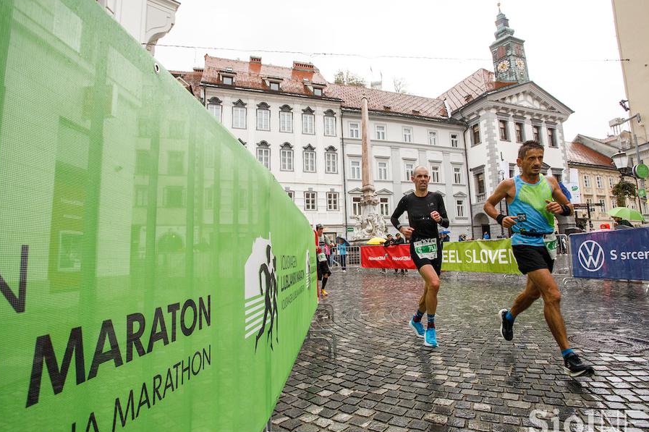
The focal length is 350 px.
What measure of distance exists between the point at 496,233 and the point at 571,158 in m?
22.6

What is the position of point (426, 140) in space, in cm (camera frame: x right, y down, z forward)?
(1090, -817, 3772)

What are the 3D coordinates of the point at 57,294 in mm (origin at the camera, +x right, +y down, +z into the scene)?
(-584, 172, 765)

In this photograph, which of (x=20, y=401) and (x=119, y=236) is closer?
(x=20, y=401)

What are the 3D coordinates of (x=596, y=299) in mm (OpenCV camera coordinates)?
(5582, 1701, 7318)

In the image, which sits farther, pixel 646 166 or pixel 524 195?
pixel 646 166

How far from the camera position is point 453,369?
11.5 ft

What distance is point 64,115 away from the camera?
817 mm

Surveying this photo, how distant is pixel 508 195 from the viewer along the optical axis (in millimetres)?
4065

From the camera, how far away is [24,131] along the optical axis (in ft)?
2.34

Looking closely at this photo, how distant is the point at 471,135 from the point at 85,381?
1661 inches

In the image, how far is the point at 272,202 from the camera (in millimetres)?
2602

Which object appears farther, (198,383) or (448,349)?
(448,349)

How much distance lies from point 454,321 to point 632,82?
17073 millimetres

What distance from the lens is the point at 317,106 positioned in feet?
111

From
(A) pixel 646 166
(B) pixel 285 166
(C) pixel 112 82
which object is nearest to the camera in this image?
(C) pixel 112 82

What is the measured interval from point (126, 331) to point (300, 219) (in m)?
3.45

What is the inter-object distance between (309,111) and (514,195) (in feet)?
102

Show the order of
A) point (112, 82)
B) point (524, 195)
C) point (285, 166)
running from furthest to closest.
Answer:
point (285, 166) → point (524, 195) → point (112, 82)

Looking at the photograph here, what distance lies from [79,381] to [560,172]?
45973mm

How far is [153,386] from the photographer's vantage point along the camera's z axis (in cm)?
109

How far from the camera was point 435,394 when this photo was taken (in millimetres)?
2941

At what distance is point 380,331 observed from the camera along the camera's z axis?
5.27 m
